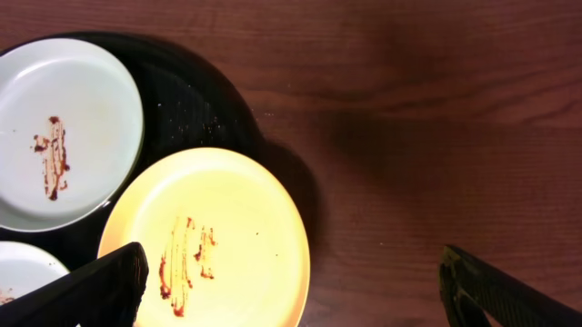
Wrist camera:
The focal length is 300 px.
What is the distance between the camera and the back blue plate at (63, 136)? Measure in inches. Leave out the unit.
11.2
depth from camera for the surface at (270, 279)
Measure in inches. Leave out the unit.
9.1
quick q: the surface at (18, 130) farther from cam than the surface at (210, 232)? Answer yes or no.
yes
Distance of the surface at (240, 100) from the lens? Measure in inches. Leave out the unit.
11.5
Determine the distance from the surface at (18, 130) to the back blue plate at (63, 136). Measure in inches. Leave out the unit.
1.9
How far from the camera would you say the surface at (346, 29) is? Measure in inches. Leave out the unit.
11.9
